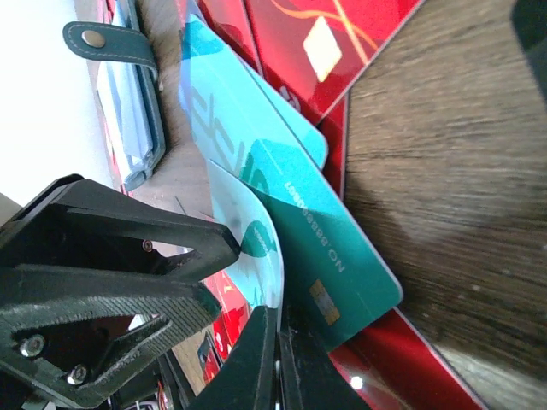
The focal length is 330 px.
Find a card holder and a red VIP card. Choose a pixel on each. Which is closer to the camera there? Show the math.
Card holder: pixel (96, 38), depth ≈ 15.8 cm
Red VIP card: pixel (316, 44), depth ≈ 7.1 cm
Depths: 7.1 < 15.8
Answer: red VIP card
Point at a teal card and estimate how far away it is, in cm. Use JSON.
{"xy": [338, 278], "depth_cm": 7.7}
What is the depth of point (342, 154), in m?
0.071
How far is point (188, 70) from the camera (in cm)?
13.8
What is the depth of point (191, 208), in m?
0.191
